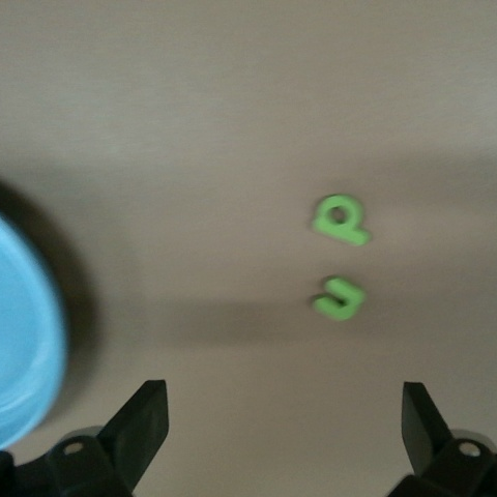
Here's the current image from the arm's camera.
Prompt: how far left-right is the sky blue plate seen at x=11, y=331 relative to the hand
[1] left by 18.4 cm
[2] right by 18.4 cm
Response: 1

